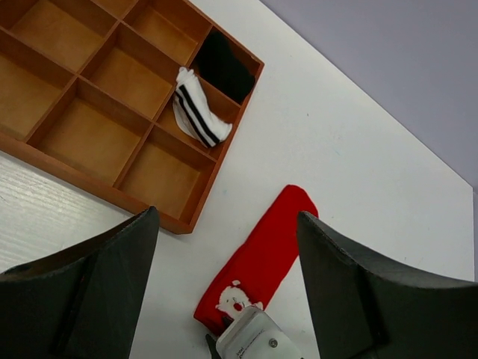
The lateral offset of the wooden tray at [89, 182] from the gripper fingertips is 0.14 m to the left.
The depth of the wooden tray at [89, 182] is 0.28 m.
